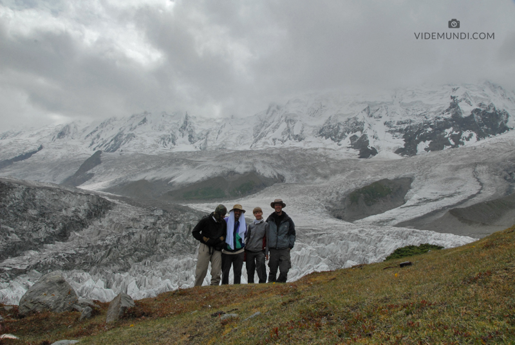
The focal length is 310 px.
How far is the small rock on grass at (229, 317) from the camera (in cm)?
700.0
